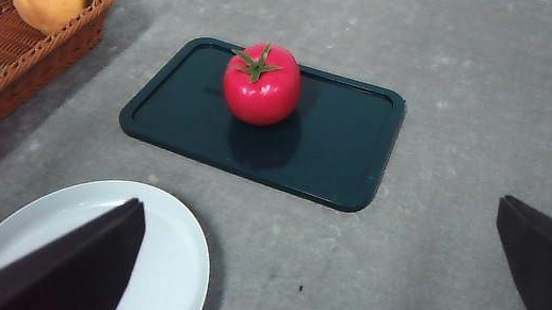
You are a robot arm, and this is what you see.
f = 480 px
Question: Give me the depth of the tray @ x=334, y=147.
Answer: roughly 478 mm

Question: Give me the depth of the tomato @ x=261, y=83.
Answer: roughly 455 mm

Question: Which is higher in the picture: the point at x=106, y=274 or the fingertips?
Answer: the fingertips

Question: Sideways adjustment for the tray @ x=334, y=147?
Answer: 13 mm right

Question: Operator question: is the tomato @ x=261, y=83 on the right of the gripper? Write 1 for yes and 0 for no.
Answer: 0

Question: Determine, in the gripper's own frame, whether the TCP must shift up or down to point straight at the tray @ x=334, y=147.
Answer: down

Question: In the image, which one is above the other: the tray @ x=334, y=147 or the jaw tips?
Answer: the tray @ x=334, y=147

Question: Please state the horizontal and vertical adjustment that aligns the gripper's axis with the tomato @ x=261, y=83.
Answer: 56 mm left, then 80 mm down

